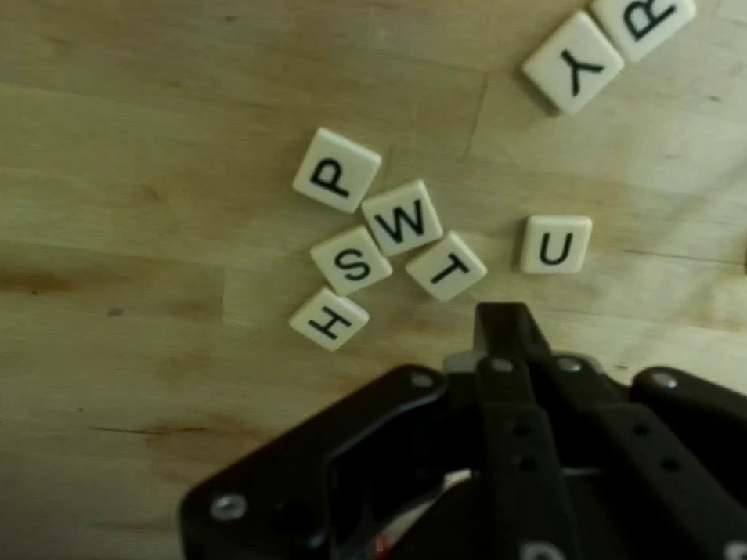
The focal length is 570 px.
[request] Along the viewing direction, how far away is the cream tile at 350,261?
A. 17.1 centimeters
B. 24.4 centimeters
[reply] A
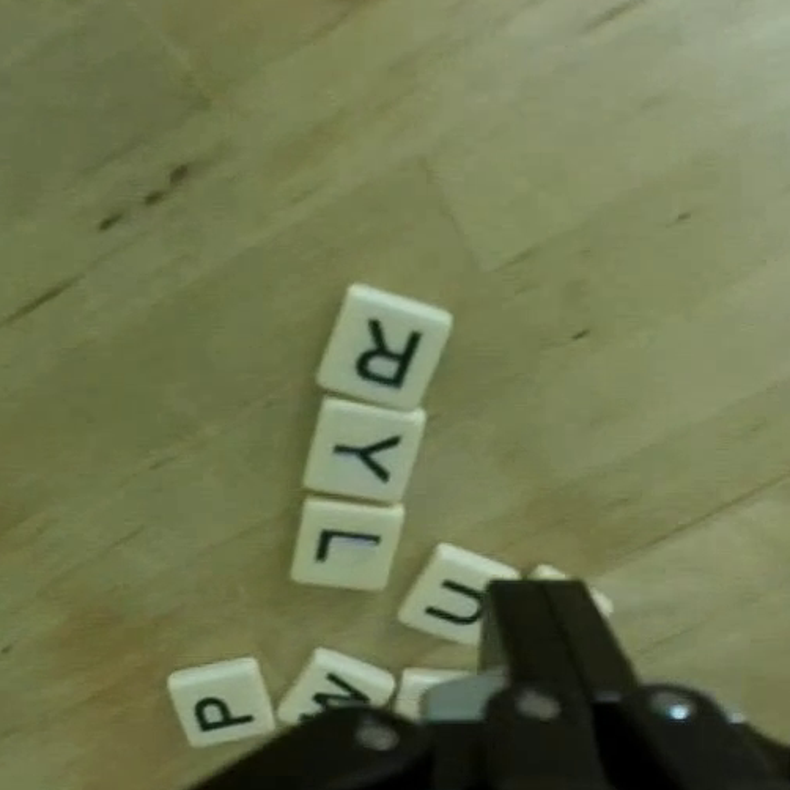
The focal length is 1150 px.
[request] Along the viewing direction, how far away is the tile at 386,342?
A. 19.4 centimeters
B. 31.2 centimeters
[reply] A
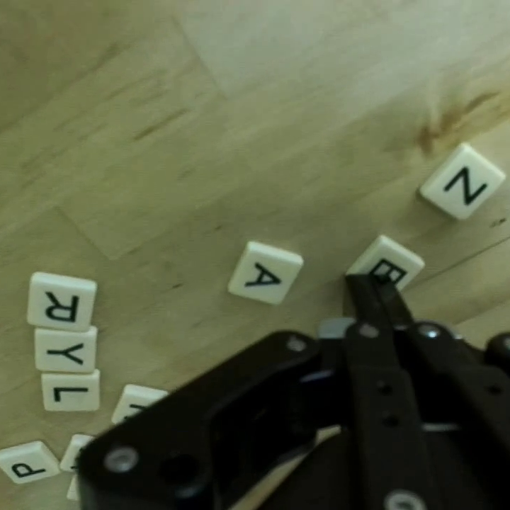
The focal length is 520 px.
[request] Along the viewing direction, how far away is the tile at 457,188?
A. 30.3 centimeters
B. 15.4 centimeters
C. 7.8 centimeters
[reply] B
